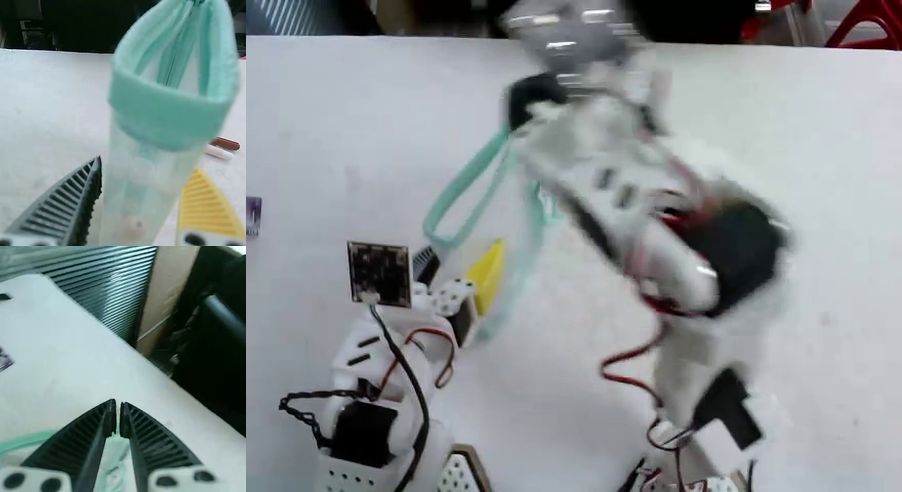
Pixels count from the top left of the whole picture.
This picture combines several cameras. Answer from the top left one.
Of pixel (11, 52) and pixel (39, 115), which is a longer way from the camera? pixel (11, 52)
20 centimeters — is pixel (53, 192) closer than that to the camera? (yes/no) yes
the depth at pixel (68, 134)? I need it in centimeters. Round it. 31
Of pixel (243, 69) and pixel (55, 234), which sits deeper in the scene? pixel (243, 69)
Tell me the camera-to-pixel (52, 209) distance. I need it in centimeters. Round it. 9
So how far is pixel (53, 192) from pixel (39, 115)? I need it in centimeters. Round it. 25
